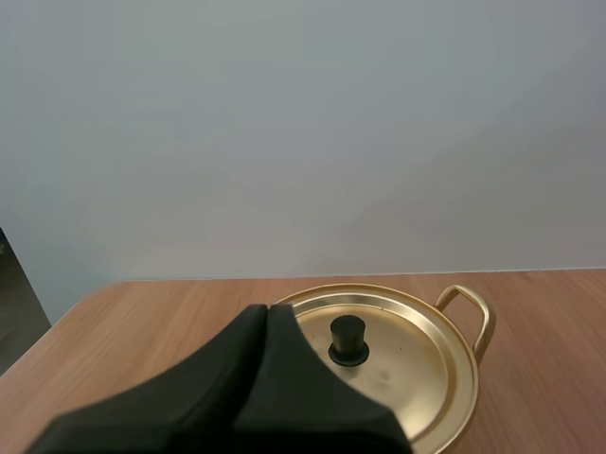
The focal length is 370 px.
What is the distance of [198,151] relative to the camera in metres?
0.407

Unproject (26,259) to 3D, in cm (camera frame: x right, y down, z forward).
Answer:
(-38.3, 4.5, 49.3)

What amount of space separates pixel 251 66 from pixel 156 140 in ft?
0.439

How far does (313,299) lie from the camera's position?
0.308m

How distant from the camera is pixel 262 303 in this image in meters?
0.425

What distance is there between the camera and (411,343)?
0.841 ft

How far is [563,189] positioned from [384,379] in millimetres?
312

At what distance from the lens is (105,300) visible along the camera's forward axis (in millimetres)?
454

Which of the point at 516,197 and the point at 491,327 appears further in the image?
the point at 516,197

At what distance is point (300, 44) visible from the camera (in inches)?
13.82

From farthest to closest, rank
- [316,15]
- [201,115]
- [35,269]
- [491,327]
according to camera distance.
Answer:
[35,269], [201,115], [316,15], [491,327]

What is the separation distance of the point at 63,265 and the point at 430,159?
0.489m

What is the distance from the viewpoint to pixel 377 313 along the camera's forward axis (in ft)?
0.944

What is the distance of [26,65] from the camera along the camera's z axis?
37.3 centimetres

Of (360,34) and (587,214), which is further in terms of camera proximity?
(587,214)

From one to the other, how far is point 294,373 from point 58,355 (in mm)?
410

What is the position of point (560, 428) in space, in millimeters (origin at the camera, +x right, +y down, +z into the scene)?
(181, 147, 265)

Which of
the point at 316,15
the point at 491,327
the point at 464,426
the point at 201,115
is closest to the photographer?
the point at 464,426

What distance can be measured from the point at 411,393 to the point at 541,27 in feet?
1.102

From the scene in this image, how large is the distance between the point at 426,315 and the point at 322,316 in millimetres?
80

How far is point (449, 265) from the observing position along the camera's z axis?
45.0 centimetres

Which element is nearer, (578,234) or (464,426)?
(464,426)

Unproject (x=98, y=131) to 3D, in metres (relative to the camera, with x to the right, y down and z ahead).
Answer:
(-0.233, -0.104, 0.403)
